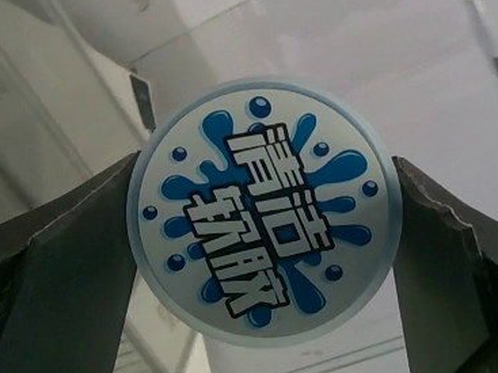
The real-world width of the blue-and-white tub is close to 6 centimetres.
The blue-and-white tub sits 11 centimetres from the camera.
